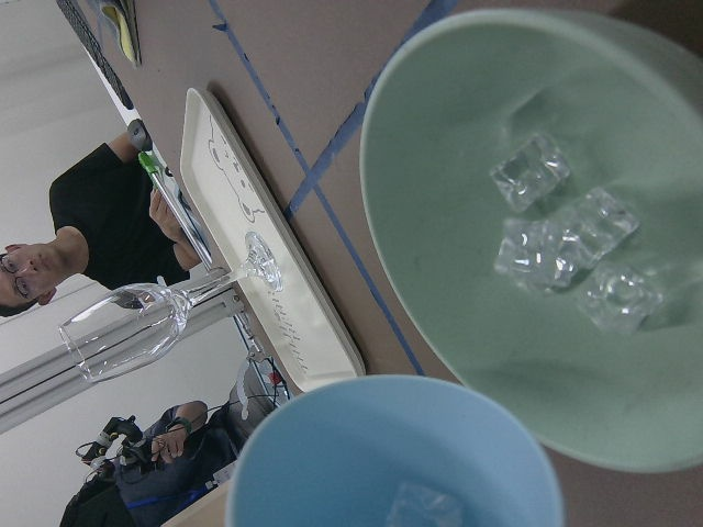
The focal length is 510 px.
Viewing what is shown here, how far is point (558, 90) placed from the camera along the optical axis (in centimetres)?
16.4

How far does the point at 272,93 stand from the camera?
0.352 metres

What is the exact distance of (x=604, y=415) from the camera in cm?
16.5

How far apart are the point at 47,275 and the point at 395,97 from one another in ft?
5.440

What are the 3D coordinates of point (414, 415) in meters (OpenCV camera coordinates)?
(0.023, 0.054, 0.185)

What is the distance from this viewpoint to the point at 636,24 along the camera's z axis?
144 mm

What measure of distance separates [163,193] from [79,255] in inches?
21.55

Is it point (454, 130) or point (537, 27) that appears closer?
point (537, 27)

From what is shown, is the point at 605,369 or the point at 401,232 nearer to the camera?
the point at 605,369

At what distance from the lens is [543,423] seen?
0.177 metres

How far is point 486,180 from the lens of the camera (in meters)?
0.200

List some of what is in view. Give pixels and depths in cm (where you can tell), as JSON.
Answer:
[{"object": "ice", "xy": [566, 236], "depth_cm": 18.8}, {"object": "bowl", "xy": [461, 143], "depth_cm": 19.1}, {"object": "cup", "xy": [319, 461]}]

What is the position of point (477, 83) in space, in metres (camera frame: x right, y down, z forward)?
(0.041, -0.059, 0.166)

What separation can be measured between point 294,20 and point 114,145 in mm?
1571

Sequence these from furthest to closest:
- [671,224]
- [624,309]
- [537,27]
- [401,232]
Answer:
1. [401,232]
2. [624,309]
3. [671,224]
4. [537,27]

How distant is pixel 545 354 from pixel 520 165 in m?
0.072

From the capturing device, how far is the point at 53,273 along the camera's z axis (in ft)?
5.077

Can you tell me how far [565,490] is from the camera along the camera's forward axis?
277 mm
